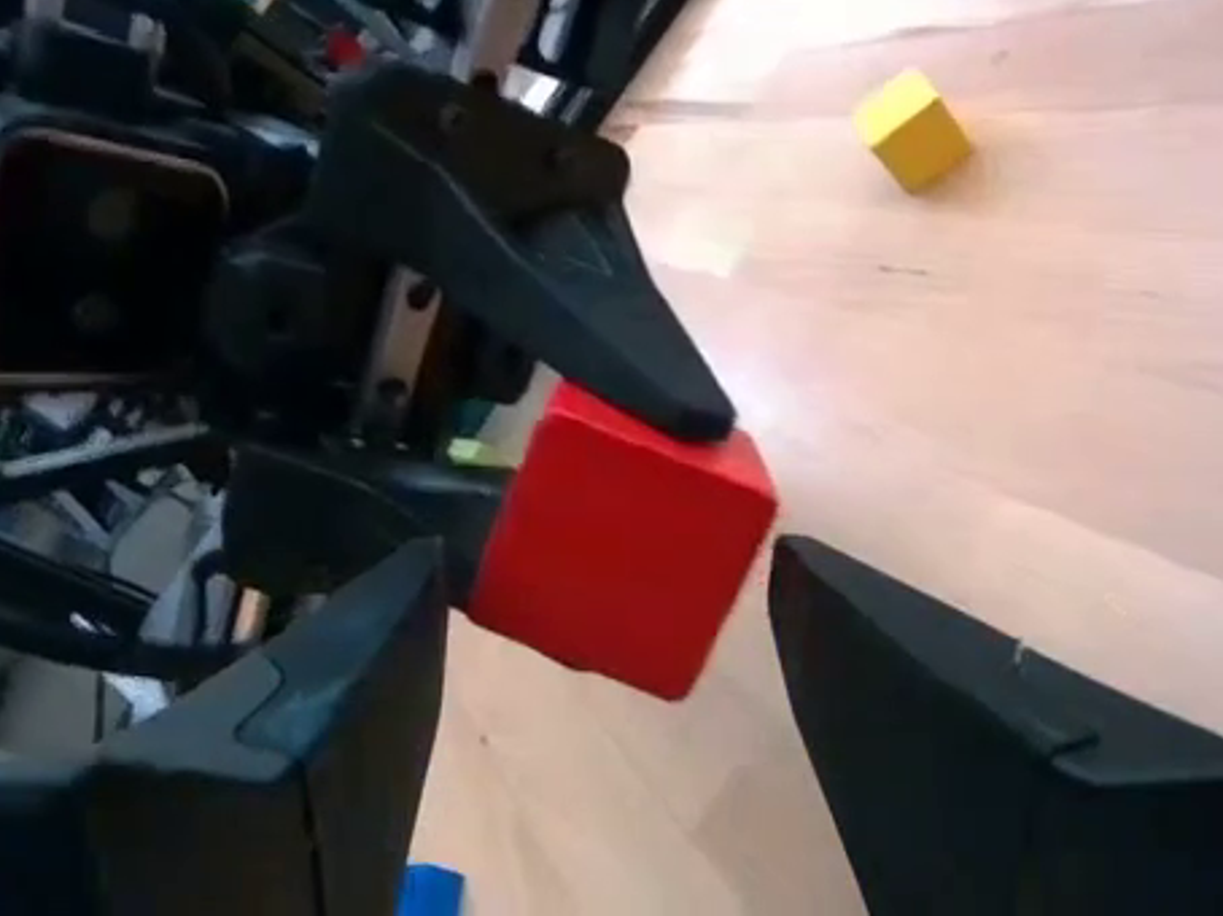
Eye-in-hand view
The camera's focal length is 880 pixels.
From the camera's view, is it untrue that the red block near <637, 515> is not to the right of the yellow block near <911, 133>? no
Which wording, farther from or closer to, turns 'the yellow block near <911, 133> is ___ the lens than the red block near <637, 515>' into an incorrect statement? closer to
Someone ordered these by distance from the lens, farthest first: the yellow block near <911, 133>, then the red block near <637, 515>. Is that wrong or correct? correct
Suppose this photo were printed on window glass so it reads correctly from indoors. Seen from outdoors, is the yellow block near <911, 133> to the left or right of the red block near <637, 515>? left
